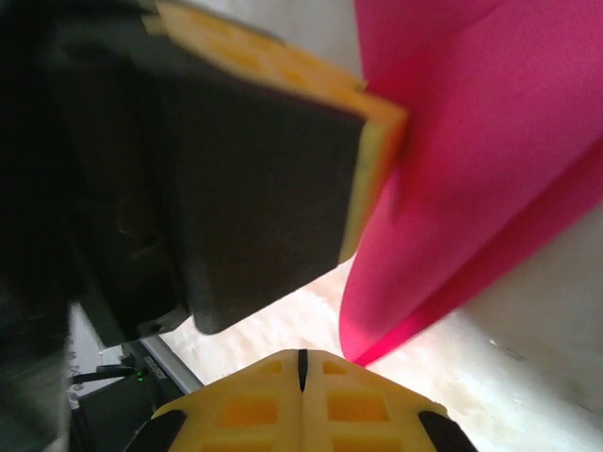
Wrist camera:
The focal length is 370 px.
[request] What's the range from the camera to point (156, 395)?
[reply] 332 mm
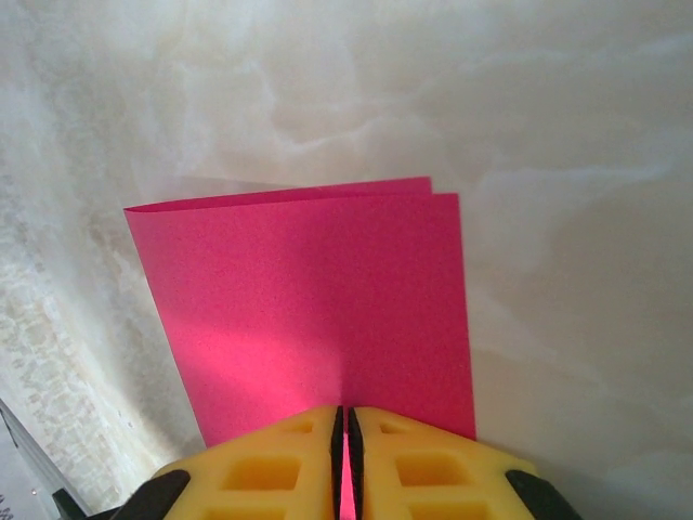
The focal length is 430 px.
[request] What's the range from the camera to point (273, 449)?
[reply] 70 mm
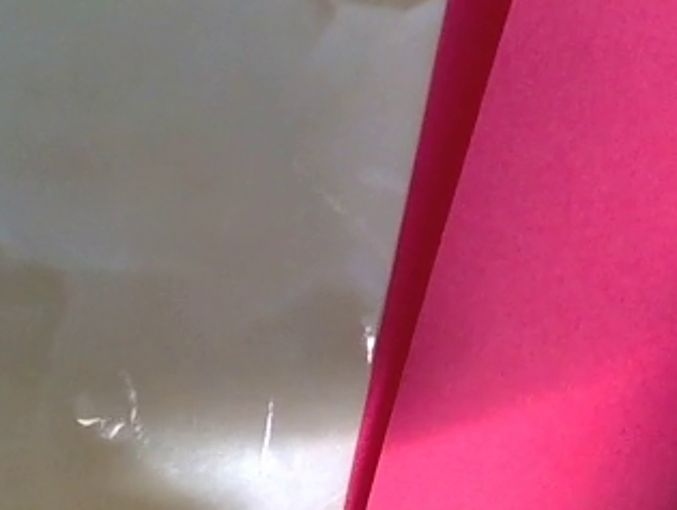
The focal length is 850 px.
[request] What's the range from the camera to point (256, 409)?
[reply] 91 mm
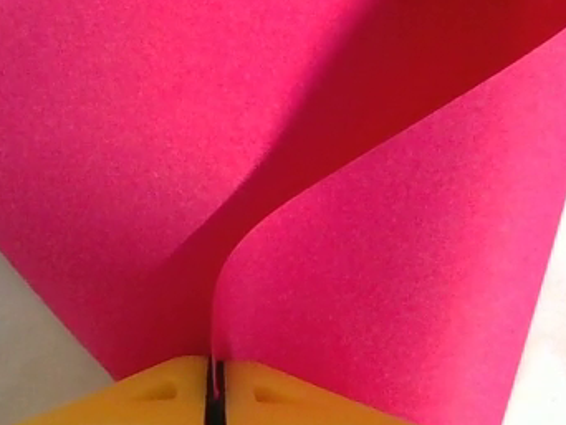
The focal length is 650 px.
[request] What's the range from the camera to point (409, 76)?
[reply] 95 mm
